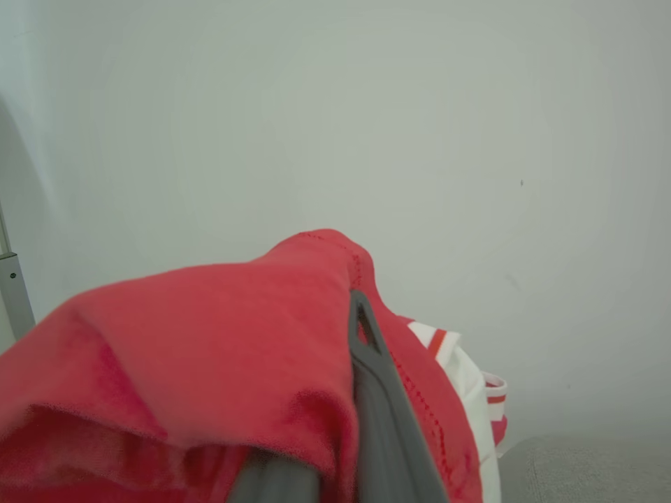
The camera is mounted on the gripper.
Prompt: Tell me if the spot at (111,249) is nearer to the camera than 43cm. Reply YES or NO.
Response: NO.

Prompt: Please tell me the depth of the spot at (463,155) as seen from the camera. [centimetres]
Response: 53.1cm.

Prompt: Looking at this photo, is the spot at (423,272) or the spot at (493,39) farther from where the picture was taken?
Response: The spot at (423,272).

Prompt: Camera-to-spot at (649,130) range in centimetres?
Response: 44.0cm.

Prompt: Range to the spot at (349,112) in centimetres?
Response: 57.7cm.

